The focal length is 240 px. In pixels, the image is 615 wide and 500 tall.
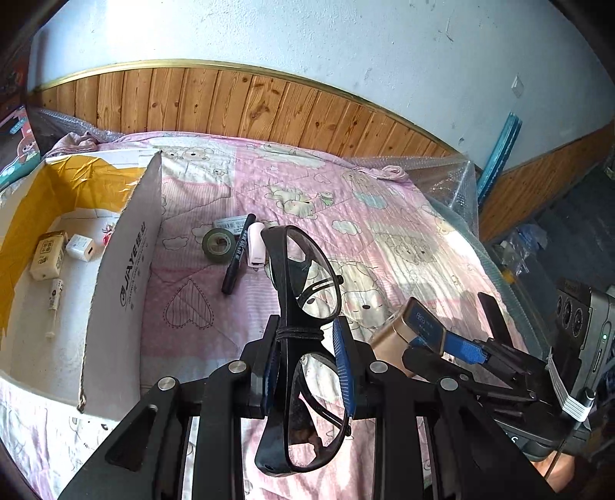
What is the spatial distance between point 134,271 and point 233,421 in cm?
20.6

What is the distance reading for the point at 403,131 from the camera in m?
0.671

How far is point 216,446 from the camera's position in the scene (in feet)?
0.142

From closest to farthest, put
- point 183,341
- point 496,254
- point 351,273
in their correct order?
point 183,341, point 351,273, point 496,254

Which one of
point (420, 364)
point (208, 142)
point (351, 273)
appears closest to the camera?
point (420, 364)

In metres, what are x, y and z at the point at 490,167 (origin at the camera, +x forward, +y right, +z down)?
(0.783, 0.843, -0.430)

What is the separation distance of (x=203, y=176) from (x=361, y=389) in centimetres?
48.3

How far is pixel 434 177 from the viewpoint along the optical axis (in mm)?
822

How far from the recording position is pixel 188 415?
63 millimetres

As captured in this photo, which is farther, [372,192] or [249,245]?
[372,192]

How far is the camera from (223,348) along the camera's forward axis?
0.767ft

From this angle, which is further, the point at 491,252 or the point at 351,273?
the point at 491,252

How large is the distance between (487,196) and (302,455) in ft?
4.078

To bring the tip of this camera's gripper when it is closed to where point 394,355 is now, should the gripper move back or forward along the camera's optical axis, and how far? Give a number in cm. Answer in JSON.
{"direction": "forward", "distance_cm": 2.7}

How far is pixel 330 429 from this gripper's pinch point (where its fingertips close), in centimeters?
16.3

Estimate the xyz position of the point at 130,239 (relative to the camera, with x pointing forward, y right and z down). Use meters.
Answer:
(0.174, -0.165, -0.020)

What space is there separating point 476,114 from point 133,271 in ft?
3.689

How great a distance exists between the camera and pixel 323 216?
1.538 ft

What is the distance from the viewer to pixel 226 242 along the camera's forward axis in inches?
12.63

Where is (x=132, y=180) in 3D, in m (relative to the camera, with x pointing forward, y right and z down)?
(0.258, -0.252, -0.116)

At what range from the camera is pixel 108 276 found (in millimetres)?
127

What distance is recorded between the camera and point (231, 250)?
31.7cm

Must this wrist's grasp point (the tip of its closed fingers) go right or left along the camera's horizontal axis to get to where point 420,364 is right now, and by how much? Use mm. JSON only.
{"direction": "right", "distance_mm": 79}

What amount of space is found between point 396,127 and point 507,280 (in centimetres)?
131.7

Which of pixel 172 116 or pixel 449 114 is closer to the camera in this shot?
pixel 172 116

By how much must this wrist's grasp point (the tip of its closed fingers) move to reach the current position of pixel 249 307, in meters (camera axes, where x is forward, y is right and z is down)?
(0.149, -0.070, 0.023)

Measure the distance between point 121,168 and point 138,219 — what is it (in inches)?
5.23
